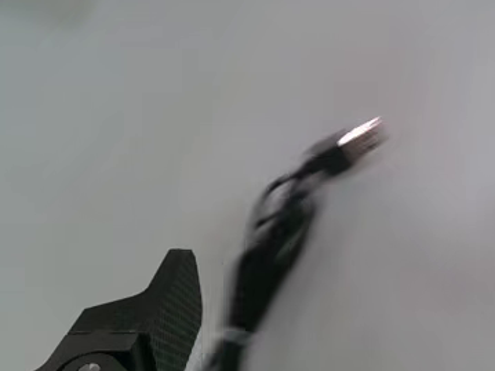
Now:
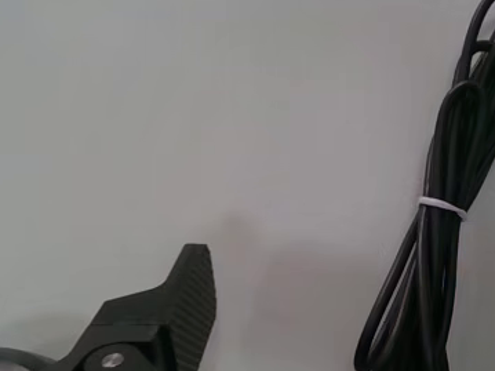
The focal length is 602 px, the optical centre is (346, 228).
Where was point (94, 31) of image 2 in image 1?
[0, 207]
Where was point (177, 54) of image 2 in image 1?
[64, 228]
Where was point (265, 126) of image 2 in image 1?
[128, 285]
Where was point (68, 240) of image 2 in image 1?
out of view
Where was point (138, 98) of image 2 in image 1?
[32, 261]
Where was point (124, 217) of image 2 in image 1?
[15, 352]
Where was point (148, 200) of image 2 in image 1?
[35, 340]
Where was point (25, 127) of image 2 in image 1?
out of view
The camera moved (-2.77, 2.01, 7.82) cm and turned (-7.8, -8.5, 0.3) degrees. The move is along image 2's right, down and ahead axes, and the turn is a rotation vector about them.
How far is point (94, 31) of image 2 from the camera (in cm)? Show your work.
In image 1: (0, 207)
Lens distortion: small
With the camera's turn undone = (0, 207) rotated by (7.8, 8.5, -0.3) degrees = (106, 130)
Parallax in y = 130 - 31 = 99 px
Pixels from centre = 130 - 228 = -98 px
Depth = (focal length × move down - pixels from centre × move ahead) / parallax = (602 × 2.01 - (-98) × 7.82) / 99 = (1210.02 - (-766.36)) / 99 = 1976.38 / 99 = 20.0 cm
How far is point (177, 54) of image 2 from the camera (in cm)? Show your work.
In image 1: (64, 228)
Lens distortion: small
With the camera's turn undone = (64, 228) rotated by (7.8, 8.5, -0.3) degrees = (164, 149)
Parallax in y = 149 - 54 = 95 px
Pixels from centre = 149 - 228 = -79 px
Depth = (focal length × move down - pixels from centre × move ahead) / parallax = (602 × 2.01 - (-79) × 7.82) / 95 = (1210.02 - (-617.78)) / 95 = 1827.8 / 95 = 19.2 cm
